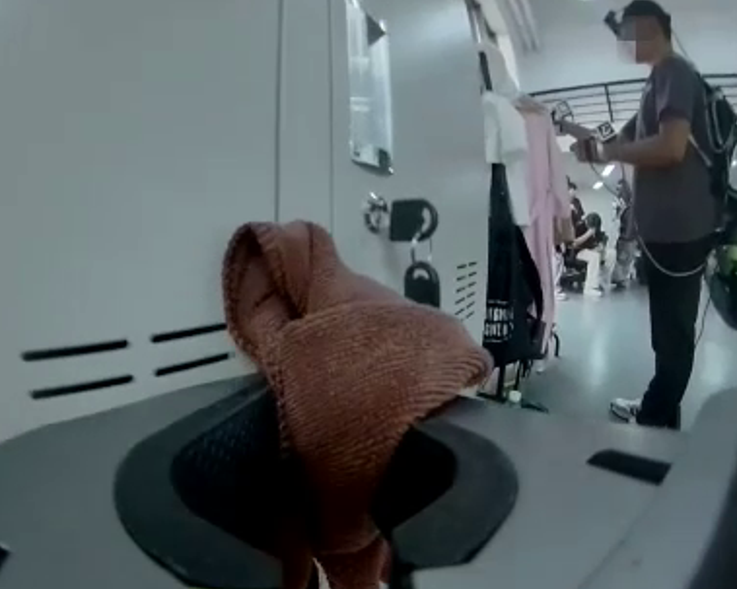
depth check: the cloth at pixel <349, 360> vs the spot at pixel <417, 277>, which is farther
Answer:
I'd go with the spot at pixel <417, 277>.
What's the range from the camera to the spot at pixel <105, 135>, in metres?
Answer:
Close to 0.049 metres.
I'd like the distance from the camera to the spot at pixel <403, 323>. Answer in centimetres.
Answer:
It's 9.5 centimetres away.
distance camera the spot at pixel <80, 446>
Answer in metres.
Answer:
0.049 metres, roughly.
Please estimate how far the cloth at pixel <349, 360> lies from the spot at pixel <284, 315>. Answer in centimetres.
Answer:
It comes to 3.1 centimetres.
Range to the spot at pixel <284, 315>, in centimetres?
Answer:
Roughly 10.5 centimetres.
